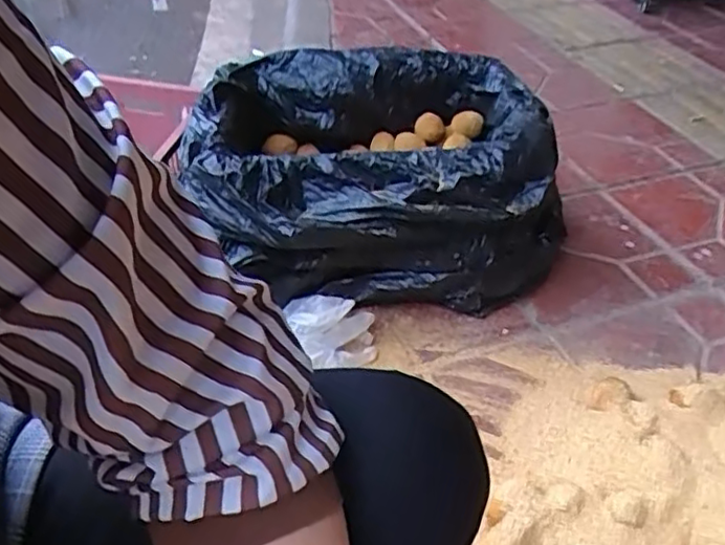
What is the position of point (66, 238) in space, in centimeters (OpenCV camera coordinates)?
(-9.8, -1.1, 22.5)

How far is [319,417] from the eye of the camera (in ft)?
1.13

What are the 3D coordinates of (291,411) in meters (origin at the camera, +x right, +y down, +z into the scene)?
(-0.032, 0.064, 0.312)

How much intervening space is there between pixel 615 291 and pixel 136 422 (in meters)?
0.96

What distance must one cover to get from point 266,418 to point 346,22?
2.04 m

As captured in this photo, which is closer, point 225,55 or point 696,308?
point 696,308

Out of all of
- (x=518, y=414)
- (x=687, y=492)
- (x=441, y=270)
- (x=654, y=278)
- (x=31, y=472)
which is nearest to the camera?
(x=31, y=472)

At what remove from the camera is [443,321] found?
40.34 inches

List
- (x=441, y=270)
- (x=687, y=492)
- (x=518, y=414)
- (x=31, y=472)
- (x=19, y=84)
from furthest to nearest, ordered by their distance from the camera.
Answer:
(x=441, y=270)
(x=518, y=414)
(x=687, y=492)
(x=31, y=472)
(x=19, y=84)

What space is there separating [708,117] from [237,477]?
5.094 ft

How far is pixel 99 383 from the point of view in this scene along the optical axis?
0.829 feet

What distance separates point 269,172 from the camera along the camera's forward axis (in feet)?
3.06

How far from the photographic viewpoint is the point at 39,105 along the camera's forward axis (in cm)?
21.0

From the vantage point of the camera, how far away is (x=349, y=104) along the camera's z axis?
1213 mm

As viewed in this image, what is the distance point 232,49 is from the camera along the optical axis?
2.15 m

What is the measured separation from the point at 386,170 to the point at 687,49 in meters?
1.43

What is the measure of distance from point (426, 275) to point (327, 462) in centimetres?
69.3

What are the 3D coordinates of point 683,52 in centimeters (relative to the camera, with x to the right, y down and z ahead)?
(88.4, -60.4, 187.2)

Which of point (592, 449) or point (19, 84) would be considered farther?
point (592, 449)

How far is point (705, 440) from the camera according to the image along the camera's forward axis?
82.0cm

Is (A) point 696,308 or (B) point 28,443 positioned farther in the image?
(A) point 696,308

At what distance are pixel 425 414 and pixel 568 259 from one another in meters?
0.81

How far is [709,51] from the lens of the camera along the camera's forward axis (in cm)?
180.6
